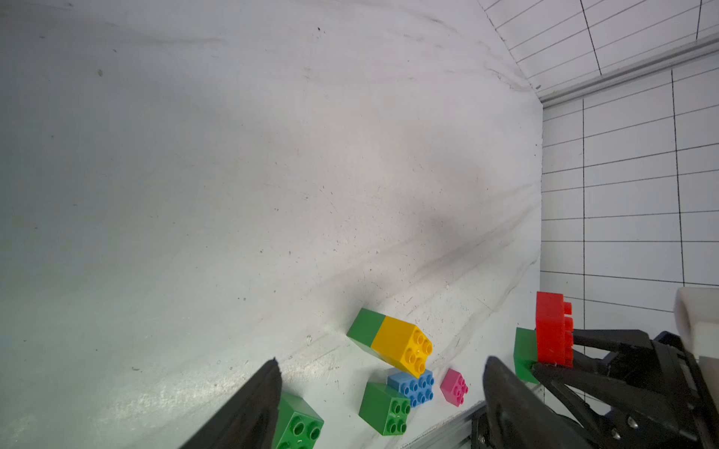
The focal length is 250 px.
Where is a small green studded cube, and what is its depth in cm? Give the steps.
Pixel: (385, 406)
Edges: (361, 403), (407, 416)
Apparent size = √((407 - 361)² + (416 - 403)²) = 48 px
Physical size ≈ 4.9 cm
Depth = focal length · physical size / apparent size = 250 · 4.9 / 48 = 25.5 cm
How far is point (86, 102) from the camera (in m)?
0.145
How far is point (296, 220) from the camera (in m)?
0.229
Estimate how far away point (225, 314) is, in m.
0.189
